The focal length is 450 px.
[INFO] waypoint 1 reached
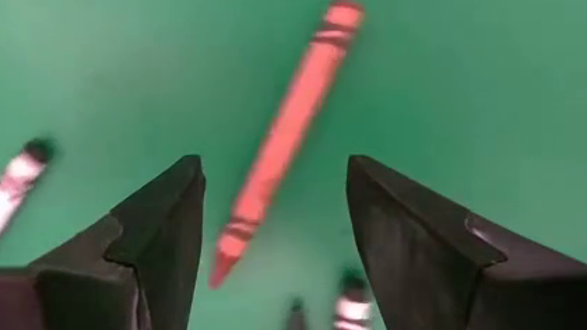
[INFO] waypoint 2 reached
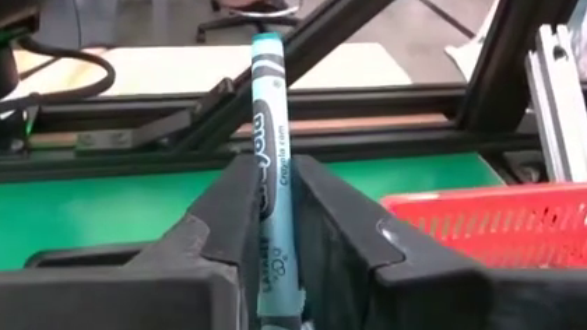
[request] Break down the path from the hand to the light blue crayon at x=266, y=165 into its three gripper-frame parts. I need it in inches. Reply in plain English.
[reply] To touch the light blue crayon at x=266, y=165, the robot must shift its gripper 0.1 inches to the left, 0.3 inches up and 0.3 inches back.
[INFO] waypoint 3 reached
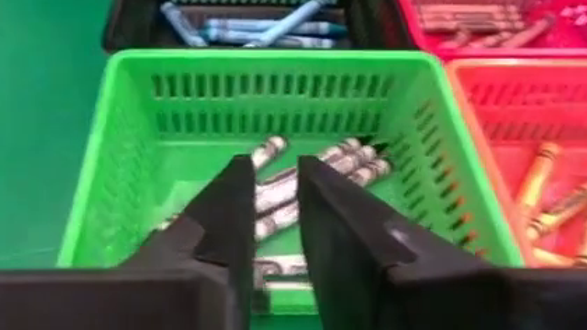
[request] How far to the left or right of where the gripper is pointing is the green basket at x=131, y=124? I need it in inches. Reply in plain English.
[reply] For the fingers to line up with the green basket at x=131, y=124, the hand should shift 2.3 inches to the left.
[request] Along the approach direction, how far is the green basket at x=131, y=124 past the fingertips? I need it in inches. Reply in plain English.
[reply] Along the gripper's pointing direction, the green basket at x=131, y=124 lies ahead of the fingertips by 3.9 inches.
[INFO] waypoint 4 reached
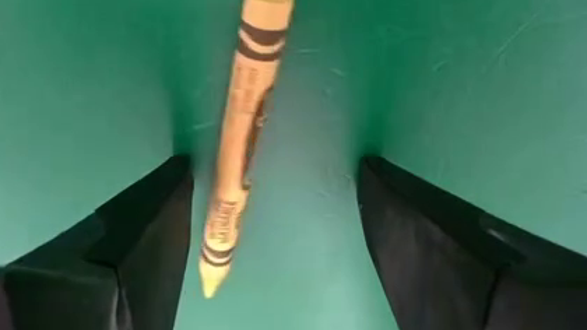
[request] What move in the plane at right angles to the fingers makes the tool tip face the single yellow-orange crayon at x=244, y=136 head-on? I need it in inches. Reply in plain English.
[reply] To center the single yellow-orange crayon at x=244, y=136 on the tool axis, the gripper moves 0.3 inches to the left and 0.5 inches up.
